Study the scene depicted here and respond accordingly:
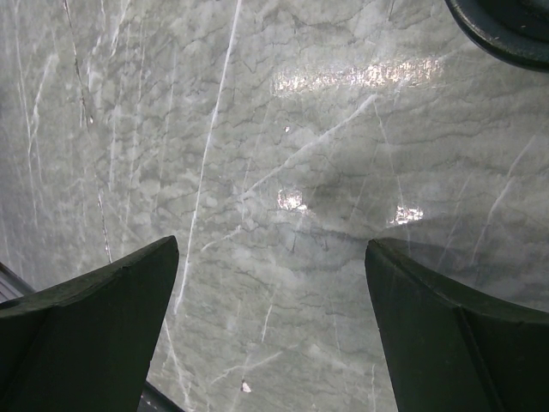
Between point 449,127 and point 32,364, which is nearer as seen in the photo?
point 32,364

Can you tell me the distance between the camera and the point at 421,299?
0.09 m

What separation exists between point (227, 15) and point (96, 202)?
0.22 meters

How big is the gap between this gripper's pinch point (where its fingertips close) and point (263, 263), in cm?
4.9

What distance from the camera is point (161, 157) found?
0.23 metres

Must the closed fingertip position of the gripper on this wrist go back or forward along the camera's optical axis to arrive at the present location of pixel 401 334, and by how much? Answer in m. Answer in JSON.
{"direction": "back", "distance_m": 0.046}

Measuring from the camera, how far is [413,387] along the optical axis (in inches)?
3.68

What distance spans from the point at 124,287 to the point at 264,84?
114mm

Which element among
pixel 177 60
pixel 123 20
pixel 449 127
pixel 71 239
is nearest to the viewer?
pixel 449 127

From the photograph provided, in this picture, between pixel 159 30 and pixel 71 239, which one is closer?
pixel 159 30

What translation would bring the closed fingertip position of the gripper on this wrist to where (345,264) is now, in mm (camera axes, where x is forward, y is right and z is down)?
(13, 36, 11)

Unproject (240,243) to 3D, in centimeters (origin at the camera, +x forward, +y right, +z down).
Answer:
(20.3, -2.4, 2.4)

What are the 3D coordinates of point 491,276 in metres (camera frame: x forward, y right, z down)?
(0.124, 0.078, 0.027)

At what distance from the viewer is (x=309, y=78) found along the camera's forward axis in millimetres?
151

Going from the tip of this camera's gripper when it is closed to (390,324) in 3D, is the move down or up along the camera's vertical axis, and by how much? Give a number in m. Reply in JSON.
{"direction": "down", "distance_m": 0.022}

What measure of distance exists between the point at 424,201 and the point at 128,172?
0.22 m

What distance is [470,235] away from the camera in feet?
0.41

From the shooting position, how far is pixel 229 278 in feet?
0.71

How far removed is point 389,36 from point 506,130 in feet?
0.18

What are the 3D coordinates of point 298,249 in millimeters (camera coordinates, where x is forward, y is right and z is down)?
(177, 9, 24)

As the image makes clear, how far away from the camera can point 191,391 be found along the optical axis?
28.5cm

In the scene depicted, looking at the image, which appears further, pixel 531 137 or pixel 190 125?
pixel 190 125

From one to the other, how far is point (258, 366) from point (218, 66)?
0.19 meters

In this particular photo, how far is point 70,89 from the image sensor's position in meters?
0.29

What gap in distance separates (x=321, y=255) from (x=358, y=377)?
2.63 inches

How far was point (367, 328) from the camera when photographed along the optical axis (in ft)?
0.53

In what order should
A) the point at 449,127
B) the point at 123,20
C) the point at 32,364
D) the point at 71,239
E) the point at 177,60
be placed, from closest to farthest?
the point at 32,364 < the point at 449,127 < the point at 177,60 < the point at 123,20 < the point at 71,239
